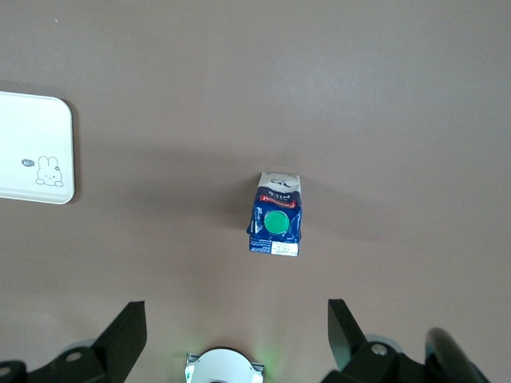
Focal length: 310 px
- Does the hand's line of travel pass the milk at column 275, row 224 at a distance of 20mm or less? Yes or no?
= No.
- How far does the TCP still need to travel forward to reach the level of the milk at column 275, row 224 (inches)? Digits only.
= 10
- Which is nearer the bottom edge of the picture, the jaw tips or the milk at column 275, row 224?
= The jaw tips.
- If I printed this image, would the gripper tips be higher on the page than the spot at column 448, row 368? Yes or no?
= Yes.
